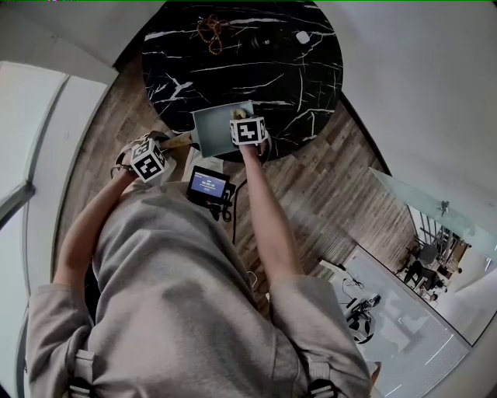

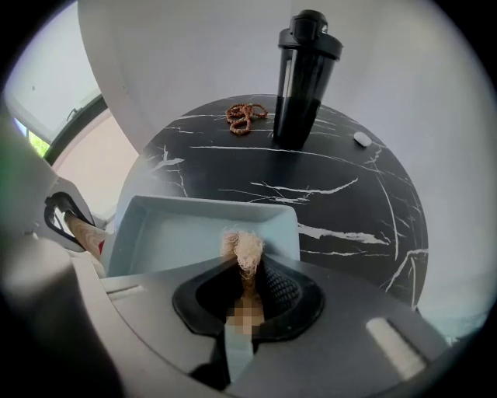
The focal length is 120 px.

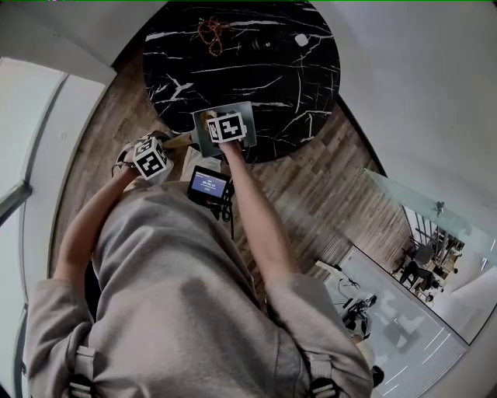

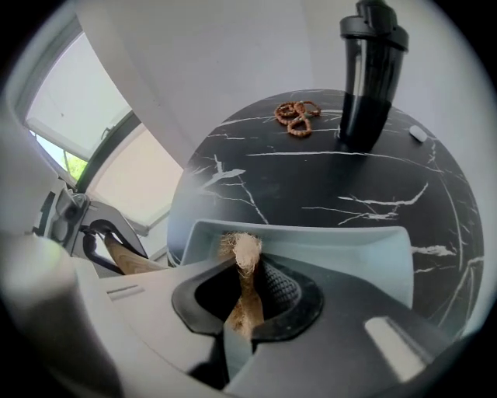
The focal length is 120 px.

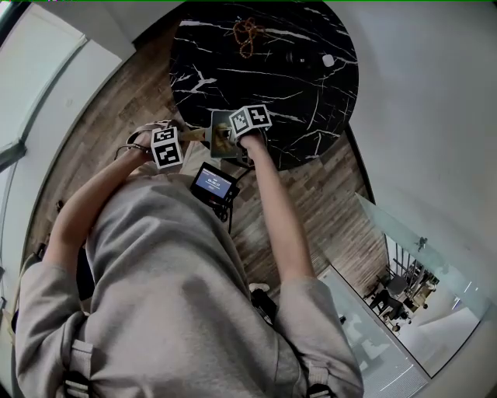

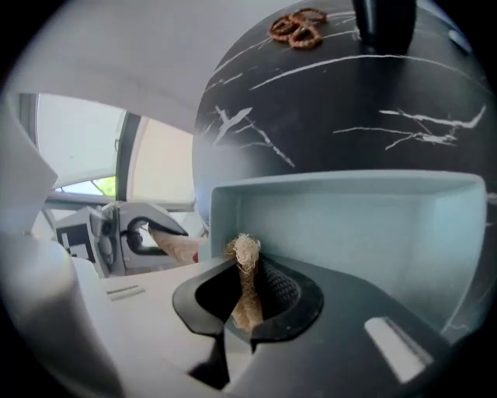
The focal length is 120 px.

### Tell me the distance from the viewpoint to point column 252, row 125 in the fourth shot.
Maybe 267 millimetres.

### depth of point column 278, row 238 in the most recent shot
That's 96 millimetres.

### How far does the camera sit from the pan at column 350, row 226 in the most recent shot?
Looks like 65 millimetres.

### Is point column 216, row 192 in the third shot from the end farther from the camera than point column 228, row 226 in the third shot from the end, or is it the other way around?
Looks like point column 216, row 192 in the third shot from the end.

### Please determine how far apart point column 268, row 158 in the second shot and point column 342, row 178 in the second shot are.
Straight line: 138 millimetres.

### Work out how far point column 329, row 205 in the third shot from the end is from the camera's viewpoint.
It's roughly 122 millimetres from the lens.

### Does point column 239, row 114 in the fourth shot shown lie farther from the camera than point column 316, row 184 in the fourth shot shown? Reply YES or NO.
YES

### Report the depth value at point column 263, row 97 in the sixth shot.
The camera is 120 millimetres from point column 263, row 97 in the sixth shot.

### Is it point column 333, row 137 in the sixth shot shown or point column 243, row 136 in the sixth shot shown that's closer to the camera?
The closer one is point column 333, row 137 in the sixth shot shown.

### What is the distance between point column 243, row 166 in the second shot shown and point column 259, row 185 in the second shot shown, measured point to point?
My estimate is 45 millimetres.

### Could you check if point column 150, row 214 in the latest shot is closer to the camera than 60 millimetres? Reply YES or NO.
NO

